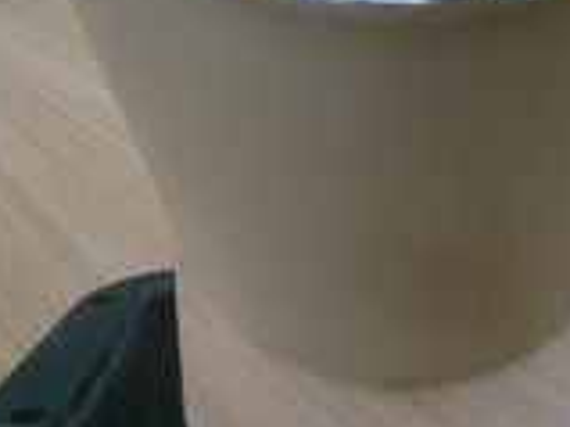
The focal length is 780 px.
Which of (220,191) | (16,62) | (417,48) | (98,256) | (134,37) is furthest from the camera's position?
(16,62)

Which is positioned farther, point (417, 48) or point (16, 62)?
point (16, 62)

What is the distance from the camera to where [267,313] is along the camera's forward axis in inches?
7.77

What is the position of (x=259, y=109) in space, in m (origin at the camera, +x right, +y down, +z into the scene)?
(-0.004, -0.017, 0.134)

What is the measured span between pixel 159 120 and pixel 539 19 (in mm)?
78

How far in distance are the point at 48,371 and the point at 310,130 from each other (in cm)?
7.0

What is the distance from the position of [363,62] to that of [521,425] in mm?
119

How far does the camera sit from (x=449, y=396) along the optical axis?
202mm

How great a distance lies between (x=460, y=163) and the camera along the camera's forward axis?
136 mm

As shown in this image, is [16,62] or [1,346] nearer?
[1,346]

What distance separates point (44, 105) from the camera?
0.292m

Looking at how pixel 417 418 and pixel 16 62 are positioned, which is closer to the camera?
pixel 417 418

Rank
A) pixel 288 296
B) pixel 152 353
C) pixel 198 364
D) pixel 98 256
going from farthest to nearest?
pixel 98 256 → pixel 198 364 → pixel 288 296 → pixel 152 353

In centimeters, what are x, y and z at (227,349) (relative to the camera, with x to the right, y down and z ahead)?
(-1.5, 3.8, 21.9)

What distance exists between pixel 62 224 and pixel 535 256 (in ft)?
0.498

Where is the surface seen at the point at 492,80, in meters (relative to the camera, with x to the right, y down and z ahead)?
(0.032, -0.020, 0.119)

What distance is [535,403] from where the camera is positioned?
197 millimetres

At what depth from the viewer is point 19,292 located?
0.239 metres

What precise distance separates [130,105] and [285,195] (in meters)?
0.040

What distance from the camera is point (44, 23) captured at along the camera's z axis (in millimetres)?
323

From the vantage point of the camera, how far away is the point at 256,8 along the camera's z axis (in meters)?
0.115

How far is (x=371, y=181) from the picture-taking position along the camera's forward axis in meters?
0.141
